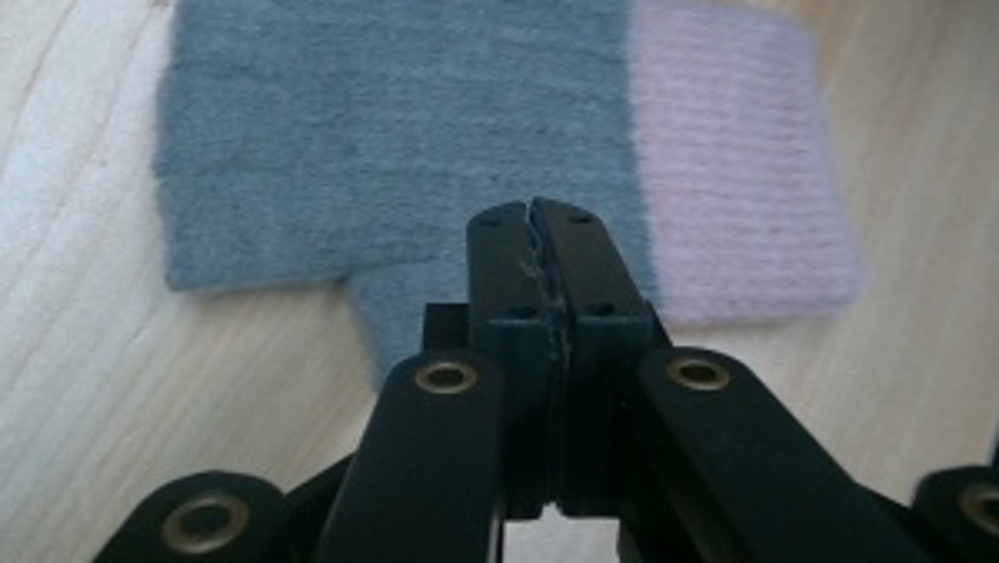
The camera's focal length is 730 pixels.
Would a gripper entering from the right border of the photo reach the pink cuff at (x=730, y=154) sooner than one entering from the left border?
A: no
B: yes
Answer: B: yes
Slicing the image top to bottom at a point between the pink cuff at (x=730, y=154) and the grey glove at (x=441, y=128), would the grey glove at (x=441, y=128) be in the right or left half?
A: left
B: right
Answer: A: left
